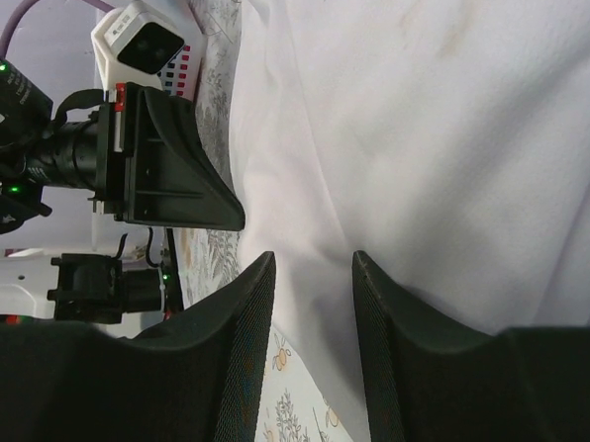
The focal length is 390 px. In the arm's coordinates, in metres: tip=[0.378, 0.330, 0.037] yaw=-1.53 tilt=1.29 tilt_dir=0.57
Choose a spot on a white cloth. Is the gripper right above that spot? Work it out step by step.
White cloth: at (432, 120)
Spot straight below the gripper: (337, 258)
Offset right in the picture ≈ 0.058 m
Offset up in the picture ≈ 0.039 m
Picture right, in the arm's axes = (cos(yaw), sin(yaw)) = (cos(-1.53), sin(-1.53)) = (0.041, -0.999)
Picture up, in the arm's axes = (-sin(yaw), cos(yaw)) = (0.999, 0.041)
Move = offset right × picture right + offset up × picture up = 0.058 × (0.041, -0.999) + 0.039 × (0.999, 0.041) = (0.041, -0.056) m
Goal = tip + move = (0.378, 0.330) + (0.041, -0.056) = (0.419, 0.274) m
Length of the move = √(0.041² + (-0.056)²) = 0.069 m
Lined up (within 0.02 m)? 0.069 ≥ 0.02, so no
